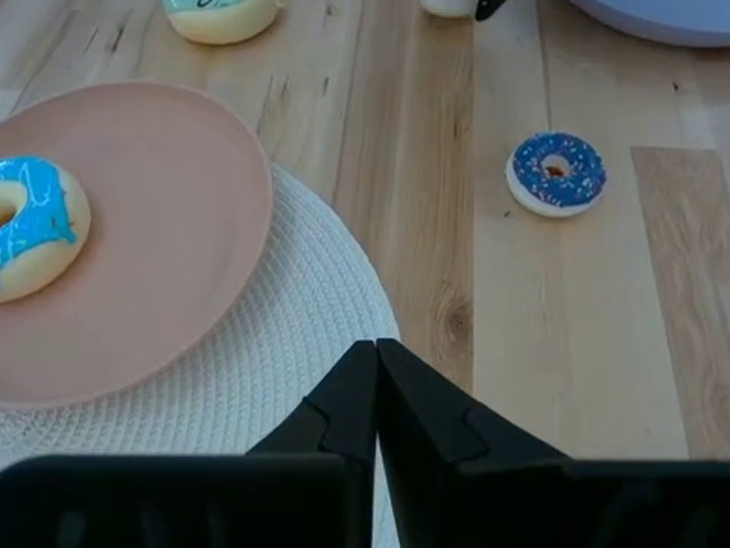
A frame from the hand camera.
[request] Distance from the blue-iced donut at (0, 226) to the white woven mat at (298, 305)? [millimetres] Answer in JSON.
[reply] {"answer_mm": 158}
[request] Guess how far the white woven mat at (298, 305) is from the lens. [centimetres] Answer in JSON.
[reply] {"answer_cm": 24.0}
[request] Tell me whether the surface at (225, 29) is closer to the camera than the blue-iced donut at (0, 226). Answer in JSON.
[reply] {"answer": false}
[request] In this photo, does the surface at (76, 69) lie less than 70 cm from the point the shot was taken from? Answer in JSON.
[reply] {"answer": true}
